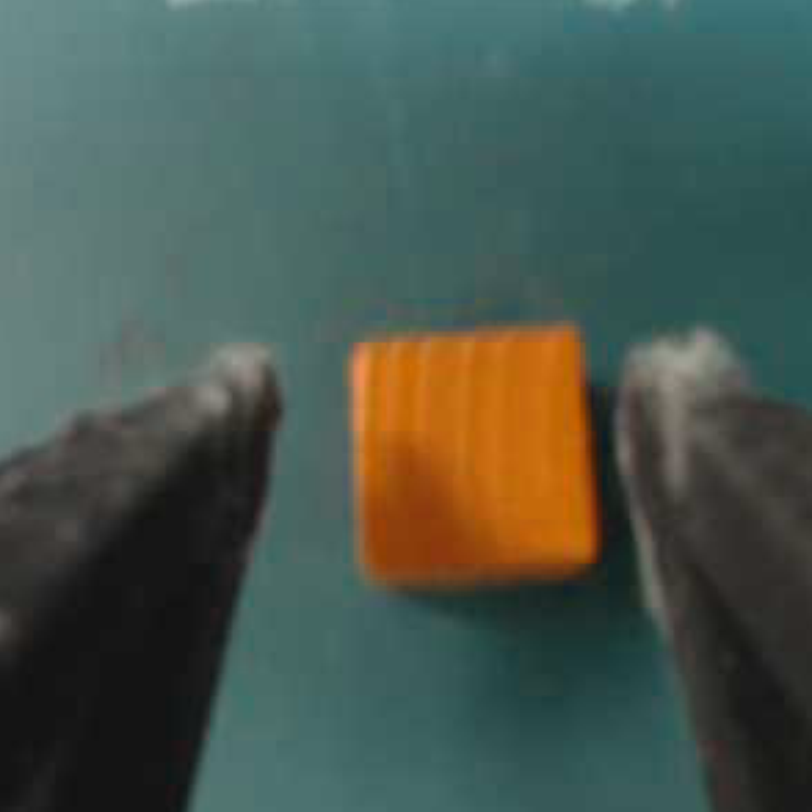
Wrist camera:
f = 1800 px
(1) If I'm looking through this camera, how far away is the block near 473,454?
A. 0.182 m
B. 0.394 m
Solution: A.
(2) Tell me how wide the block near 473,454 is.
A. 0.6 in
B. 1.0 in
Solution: B.
